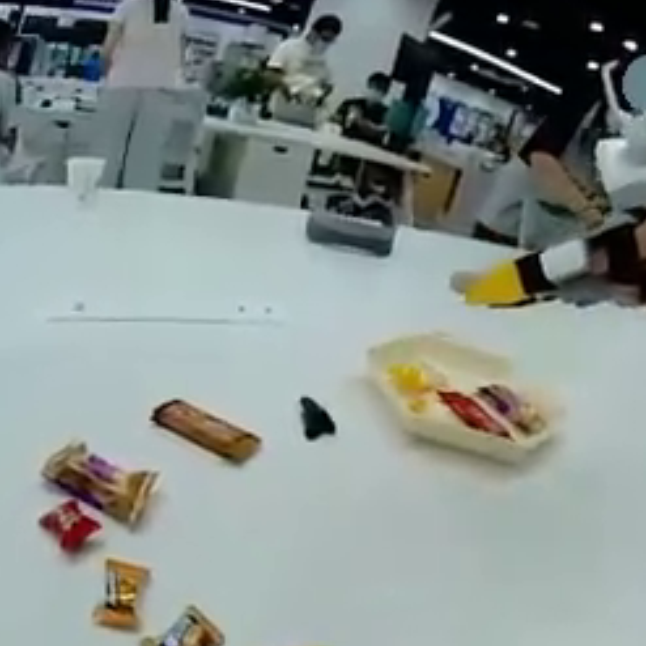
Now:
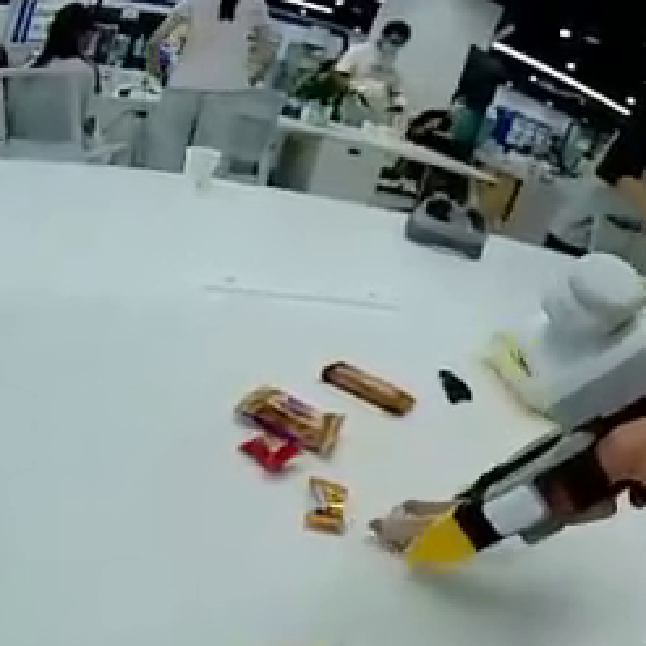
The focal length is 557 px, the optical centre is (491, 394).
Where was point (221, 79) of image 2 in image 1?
[139, 83]
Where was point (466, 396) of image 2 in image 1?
[328, 428]
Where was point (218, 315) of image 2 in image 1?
[58, 351]
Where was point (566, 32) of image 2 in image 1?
[503, 18]
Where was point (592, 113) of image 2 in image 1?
[534, 99]
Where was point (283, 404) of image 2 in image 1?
[84, 465]
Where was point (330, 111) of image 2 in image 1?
[259, 108]
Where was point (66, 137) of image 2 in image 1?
out of view
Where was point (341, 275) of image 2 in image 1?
[214, 288]
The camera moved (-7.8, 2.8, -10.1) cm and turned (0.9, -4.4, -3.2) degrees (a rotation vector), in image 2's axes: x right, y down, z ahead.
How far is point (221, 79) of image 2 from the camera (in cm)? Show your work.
Same point in image 1: (139, 83)
Lens distortion: too large to triangulate
Depth ≈ 191.2 cm
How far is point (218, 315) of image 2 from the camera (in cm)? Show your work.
Same point in image 1: (58, 351)
Lens distortion: too large to triangulate
Depth ≈ 52.2 cm
